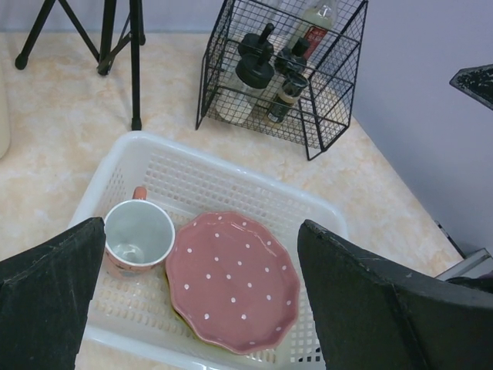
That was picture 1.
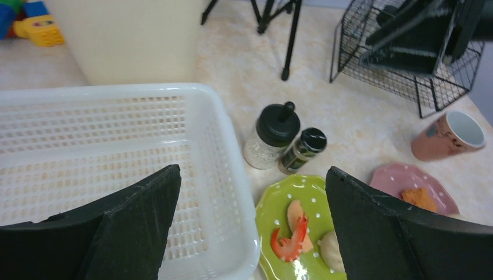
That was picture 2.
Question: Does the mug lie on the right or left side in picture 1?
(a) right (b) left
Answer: (b) left

